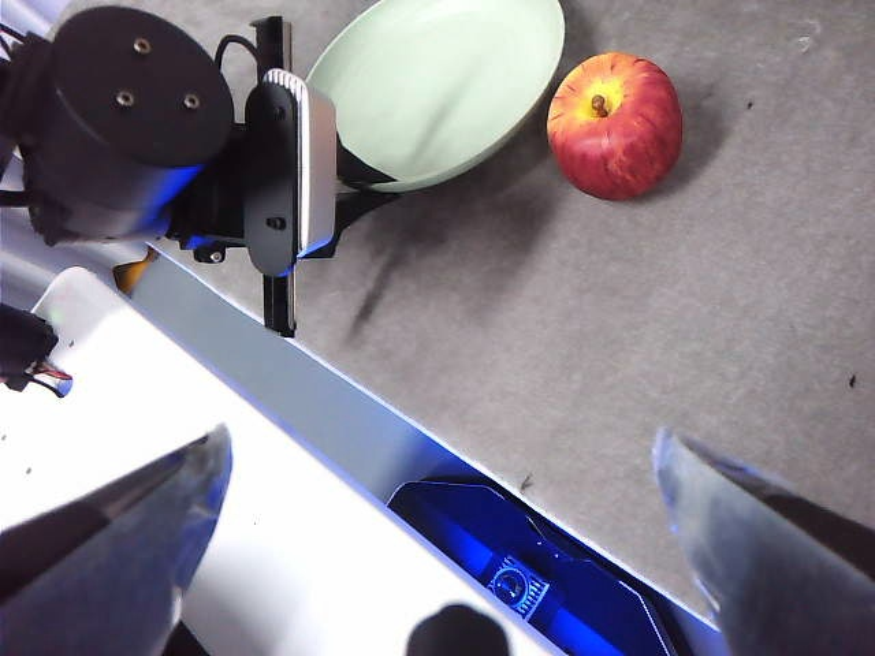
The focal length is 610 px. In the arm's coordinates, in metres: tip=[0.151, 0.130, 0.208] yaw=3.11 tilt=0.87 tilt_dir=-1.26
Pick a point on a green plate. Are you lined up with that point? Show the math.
Green plate: at (429, 81)
Going straight down, the gripper lands at: (592, 540)
Gap right in the image: about -0.090 m
Gap up in the image: about 0.326 m
Image right, in the arm's axes = (cos(yaw), sin(yaw)) = (cos(3.11), sin(3.11)) = (-1.000, 0.032)
Image up, in the arm's axes = (-sin(yaw), cos(yaw)) = (-0.032, -1.000)
Move = gap right * image right + gap up * image up = -0.090 * (-1.000, 0.032) + 0.326 * (-0.032, -1.000) = (0.080, -0.329) m
Target = tip + move = (0.151, 0.130) + (0.080, -0.329) = (0.231, -0.199) m
Length of the move = sqrt(0.080^2 + (-0.329)^2) = 0.339 m
Lined up (within 0.02 m)? 0.339 >= 0.02, so no
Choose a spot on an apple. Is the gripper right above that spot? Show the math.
Apple: at (615, 123)
Going straight down, the gripper lands at: (592, 540)
Gap right in the image: about 0.039 m
Gap up in the image: about 0.192 m
Image right, in the arm's axes = (cos(yaw), sin(yaw)) = (cos(3.11), sin(3.11)) = (-1.000, 0.032)
Image up, in the arm's axes = (-sin(yaw), cos(yaw)) = (-0.032, -1.000)
Move = gap right * image right + gap up * image up = 0.039 * (-1.000, 0.032) + 0.192 * (-0.032, -1.000) = (-0.045, -0.191) m
Target = tip + move = (0.151, 0.130) + (-0.045, -0.191) = (0.106, -0.061) m
Length of the move = sqrt((-0.045)^2 + (-0.191)^2) = 0.196 m
Lined up (within 0.02 m)? 0.196 >= 0.02, so no
